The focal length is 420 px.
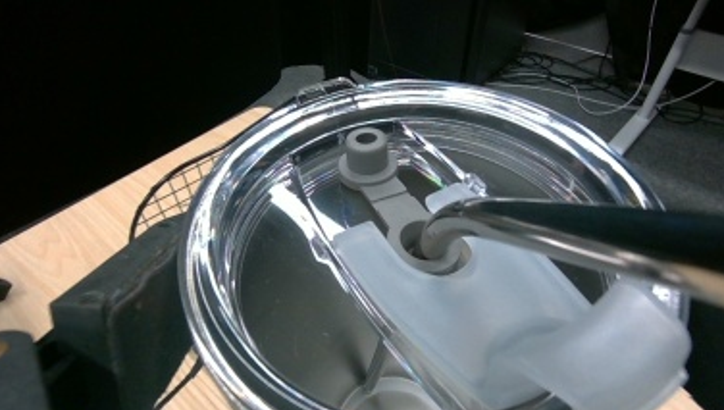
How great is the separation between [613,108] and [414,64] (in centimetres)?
89.4

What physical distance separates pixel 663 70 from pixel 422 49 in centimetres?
91.6

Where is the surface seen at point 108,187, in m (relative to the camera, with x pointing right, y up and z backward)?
(-0.327, 0.023, -0.547)

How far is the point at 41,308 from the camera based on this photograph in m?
0.423

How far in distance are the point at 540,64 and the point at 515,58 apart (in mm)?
127

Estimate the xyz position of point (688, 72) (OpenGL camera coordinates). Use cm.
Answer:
(133.1, 54.2, -165.0)

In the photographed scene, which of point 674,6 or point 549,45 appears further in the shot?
point 549,45

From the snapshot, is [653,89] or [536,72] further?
[536,72]

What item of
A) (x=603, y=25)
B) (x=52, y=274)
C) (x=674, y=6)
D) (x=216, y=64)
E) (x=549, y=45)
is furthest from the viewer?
(x=549, y=45)

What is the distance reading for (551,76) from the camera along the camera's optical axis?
1976 millimetres

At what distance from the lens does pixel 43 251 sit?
476 millimetres

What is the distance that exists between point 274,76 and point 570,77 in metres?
1.396

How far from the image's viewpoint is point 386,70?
5.789ft

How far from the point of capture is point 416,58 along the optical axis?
1.691 m

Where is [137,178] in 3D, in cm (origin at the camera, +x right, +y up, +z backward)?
(-29.7, 3.6, -56.0)

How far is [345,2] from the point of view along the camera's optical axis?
1459 millimetres

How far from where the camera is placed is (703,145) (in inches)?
63.08

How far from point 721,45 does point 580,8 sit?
0.630 metres

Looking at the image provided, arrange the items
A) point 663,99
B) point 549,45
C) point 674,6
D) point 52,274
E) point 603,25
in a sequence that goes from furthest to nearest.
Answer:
point 549,45 > point 603,25 > point 663,99 > point 674,6 > point 52,274

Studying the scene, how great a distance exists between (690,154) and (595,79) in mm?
586

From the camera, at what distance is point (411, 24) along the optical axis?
1600 mm

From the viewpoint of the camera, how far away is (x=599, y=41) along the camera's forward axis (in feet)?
6.370

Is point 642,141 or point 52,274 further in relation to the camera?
point 642,141
